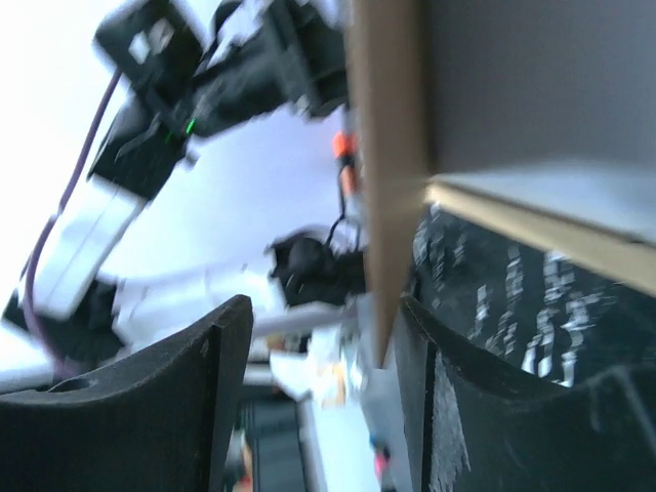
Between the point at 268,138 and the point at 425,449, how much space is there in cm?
74.0

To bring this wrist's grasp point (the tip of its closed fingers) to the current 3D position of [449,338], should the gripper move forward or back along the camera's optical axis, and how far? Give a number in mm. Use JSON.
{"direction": "back", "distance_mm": 51}

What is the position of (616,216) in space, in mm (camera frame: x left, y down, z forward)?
(-120, -12, 179)

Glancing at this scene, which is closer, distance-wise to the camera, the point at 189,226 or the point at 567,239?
the point at 567,239

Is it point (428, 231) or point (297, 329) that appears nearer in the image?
point (428, 231)

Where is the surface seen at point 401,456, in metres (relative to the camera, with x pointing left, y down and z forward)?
(-0.115, 0.329, 0.684)

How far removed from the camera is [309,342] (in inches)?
42.67

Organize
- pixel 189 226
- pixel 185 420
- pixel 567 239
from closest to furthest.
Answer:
pixel 185 420 < pixel 567 239 < pixel 189 226

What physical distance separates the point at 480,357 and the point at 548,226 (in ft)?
0.542

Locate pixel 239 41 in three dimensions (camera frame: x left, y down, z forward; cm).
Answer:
(7.1, -16.4, 36.0)

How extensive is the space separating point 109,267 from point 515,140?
769mm

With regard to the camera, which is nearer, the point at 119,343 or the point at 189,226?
the point at 119,343

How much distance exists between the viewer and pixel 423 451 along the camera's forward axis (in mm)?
97

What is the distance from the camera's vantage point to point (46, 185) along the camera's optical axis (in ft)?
2.429

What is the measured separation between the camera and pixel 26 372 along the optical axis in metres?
0.871

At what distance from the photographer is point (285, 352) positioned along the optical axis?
114.8 centimetres

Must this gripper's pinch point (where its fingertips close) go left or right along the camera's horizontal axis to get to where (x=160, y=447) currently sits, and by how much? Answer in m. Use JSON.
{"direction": "left", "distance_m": 0.025}

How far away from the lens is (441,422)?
0.264 ft

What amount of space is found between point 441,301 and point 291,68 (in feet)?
0.798

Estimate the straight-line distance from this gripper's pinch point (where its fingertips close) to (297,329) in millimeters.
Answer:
769

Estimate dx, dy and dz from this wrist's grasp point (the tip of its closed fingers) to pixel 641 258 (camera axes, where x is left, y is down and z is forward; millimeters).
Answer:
(-126, -14, 20)

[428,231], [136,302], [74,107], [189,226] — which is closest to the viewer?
[428,231]

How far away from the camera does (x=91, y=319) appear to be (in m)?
0.505

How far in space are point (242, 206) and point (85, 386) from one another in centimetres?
76.8

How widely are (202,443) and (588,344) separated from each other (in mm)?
197

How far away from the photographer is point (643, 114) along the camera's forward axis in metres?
0.159

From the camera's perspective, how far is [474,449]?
62 mm
